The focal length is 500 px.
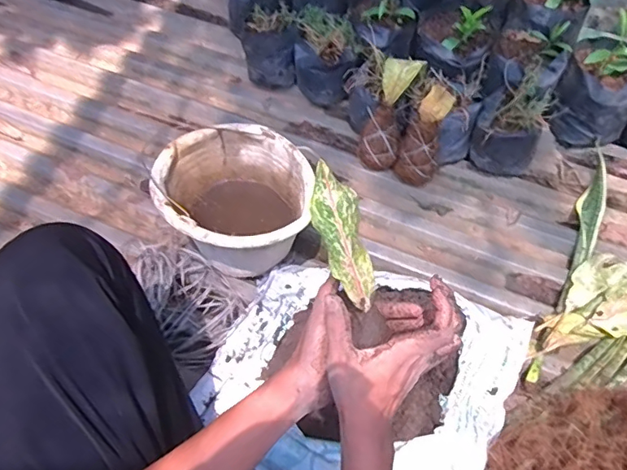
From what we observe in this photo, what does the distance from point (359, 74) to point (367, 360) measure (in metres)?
0.675

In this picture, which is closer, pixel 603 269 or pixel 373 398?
pixel 373 398

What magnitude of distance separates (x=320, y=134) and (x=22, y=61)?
2.294 ft

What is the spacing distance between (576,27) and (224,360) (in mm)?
904

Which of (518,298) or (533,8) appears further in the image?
(533,8)

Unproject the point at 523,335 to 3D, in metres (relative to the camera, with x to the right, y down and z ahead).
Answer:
(0.327, 0.157, 0.768)

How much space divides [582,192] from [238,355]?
70.6cm

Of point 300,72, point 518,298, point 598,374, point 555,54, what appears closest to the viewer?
point 598,374

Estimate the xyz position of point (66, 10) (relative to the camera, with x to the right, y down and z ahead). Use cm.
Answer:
(-59.1, -53.9, 124.6)

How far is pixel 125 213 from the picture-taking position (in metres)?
0.955

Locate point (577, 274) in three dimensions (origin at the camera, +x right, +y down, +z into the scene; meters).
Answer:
(0.443, 0.066, 0.821)

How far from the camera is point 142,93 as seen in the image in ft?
3.614

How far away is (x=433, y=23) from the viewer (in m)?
1.001

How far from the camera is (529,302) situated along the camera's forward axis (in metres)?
0.829

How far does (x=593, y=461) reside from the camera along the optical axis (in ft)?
2.075

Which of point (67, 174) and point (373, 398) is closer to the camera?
point (373, 398)

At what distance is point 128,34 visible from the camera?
1218 mm

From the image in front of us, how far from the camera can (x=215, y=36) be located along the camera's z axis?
1.182 m

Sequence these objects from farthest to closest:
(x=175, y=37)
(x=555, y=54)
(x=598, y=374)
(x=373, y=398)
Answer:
1. (x=175, y=37)
2. (x=555, y=54)
3. (x=598, y=374)
4. (x=373, y=398)

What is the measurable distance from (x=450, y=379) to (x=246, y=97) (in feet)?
2.360

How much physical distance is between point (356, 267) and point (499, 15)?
80.5 cm

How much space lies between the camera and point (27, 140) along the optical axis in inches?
41.33

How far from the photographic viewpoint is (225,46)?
1161 millimetres
